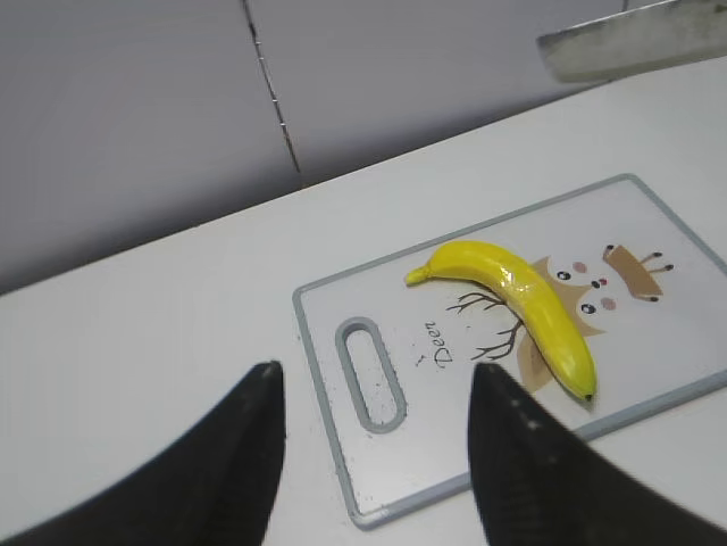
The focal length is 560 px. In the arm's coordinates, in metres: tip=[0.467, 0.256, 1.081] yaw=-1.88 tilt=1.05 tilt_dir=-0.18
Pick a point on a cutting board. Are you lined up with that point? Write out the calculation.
Cutting board: pixel (437, 438)
Where the gripper would land, going straight down: below the image
Offset right in the image ≈ -0.018 m
Offset up in the image ≈ 0.113 m
Image right, in the arm's axes = (cos(yaw), sin(yaw)) = (cos(-1.88), sin(-1.88)) = (-0.304, -0.953)
Image up, in the arm's axes = (-sin(yaw), cos(yaw)) = (0.953, -0.304)
Move = offset right · image right + offset up · image up = -0.018 · (-0.304, -0.953) + 0.113 · (0.953, -0.304) = (0.113, -0.017) m
Goal = tip + move = (0.467, 0.256) + (0.113, -0.017) = (0.580, 0.239) m
Length of the move = √(0.113² + (-0.017)²) = 0.114 m
Lined up (within 0.02 m)? 0.114 ≥ 0.02, so no
